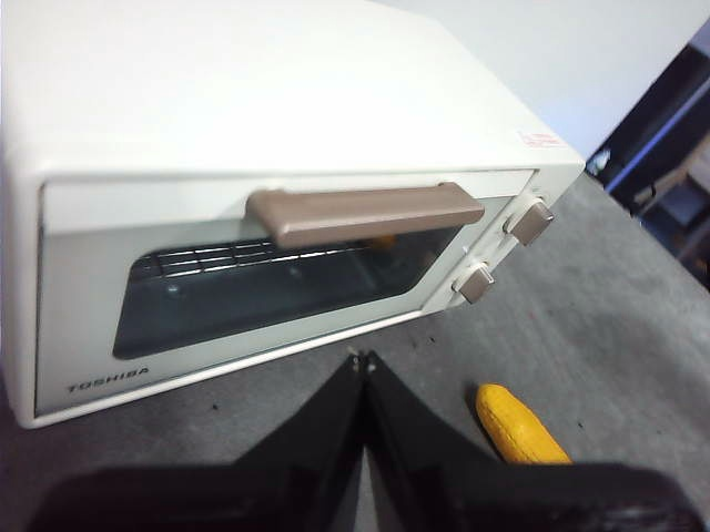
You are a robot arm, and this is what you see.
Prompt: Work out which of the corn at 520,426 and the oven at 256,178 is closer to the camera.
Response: oven

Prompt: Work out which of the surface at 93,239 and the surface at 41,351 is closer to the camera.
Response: surface at 93,239

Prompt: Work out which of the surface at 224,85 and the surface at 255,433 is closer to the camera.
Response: surface at 224,85

